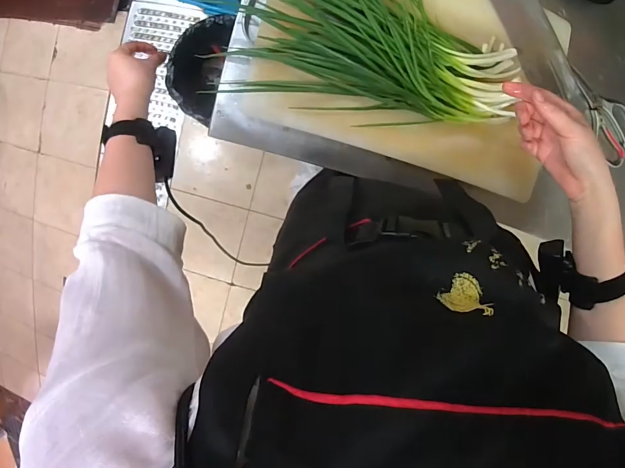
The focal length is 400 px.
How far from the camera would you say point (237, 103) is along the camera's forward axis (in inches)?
20.26

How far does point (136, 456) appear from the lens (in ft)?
0.455

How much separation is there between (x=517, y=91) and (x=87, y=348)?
1.433ft

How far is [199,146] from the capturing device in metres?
1.318

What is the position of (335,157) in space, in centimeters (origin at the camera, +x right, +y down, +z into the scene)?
(3.4, -10.7, 55.1)

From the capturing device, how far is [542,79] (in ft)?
1.551

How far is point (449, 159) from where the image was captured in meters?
0.512

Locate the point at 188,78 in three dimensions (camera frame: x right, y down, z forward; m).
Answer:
(-0.298, -0.382, 0.888)

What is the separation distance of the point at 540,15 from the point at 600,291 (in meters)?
0.388

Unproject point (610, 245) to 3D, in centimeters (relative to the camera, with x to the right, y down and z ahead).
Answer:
(29.4, 1.5, 30.9)

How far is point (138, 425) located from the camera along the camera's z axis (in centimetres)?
15.2

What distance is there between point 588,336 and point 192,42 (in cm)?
98.5

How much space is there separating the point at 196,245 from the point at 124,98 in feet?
3.371

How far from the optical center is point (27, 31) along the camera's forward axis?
42.73 inches

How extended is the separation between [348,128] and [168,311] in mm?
345

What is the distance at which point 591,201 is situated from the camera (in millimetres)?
315

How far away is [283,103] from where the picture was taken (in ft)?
1.658
